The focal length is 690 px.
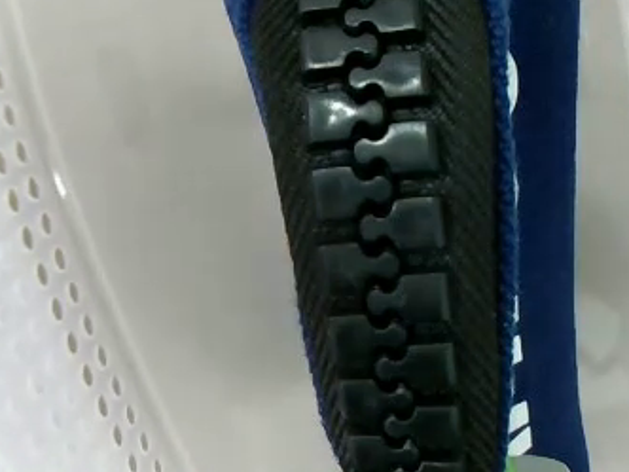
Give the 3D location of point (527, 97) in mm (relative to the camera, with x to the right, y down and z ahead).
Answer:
(44, -29, 137)

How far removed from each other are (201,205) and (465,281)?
15.4cm

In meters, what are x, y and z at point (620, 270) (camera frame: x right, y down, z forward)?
(0.099, 0.011, 0.208)

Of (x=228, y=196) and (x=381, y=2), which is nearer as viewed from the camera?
(x=381, y=2)

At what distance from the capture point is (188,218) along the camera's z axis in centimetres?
21.5

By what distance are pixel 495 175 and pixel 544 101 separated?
0.257 ft

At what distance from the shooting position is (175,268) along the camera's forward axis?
0.727 feet

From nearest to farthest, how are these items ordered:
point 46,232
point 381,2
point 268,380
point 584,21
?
point 381,2
point 584,21
point 46,232
point 268,380

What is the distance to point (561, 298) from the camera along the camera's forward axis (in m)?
0.158

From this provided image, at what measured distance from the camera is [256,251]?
0.711 feet

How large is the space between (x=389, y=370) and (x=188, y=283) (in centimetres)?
16.0

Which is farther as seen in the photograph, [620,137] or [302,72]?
[620,137]

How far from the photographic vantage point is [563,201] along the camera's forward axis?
0.486ft

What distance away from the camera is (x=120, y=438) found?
22.3 cm

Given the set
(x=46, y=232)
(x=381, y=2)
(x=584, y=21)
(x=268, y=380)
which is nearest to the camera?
(x=381, y=2)

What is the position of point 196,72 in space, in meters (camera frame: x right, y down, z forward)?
(-0.036, -0.048, 0.199)

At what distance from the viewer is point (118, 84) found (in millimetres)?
202

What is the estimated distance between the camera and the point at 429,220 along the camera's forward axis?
6.5 cm

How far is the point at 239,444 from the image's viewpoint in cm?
24.4

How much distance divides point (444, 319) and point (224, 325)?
0.167 m

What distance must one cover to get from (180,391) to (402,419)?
0.179m

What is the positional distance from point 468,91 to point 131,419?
0.202m

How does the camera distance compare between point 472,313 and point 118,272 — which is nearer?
point 472,313
